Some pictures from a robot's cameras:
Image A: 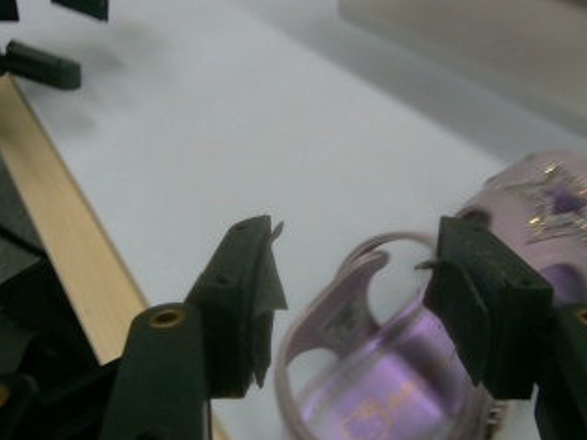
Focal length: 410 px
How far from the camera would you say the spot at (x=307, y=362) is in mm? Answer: 175 mm.
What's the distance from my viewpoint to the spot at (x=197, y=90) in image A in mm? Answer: 302 mm.
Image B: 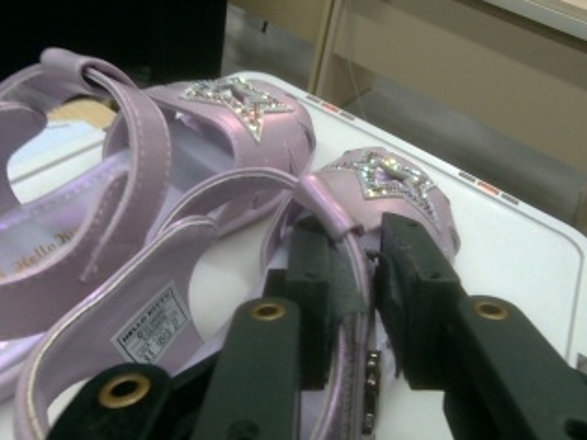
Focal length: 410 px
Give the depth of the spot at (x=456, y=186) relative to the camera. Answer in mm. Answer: 224 mm.
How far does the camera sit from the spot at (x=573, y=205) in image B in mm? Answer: 1706 mm.
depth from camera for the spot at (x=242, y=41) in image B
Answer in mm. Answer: 2219 mm.
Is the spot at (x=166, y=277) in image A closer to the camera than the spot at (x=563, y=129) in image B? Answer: Yep.
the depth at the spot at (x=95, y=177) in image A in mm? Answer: 268 mm.
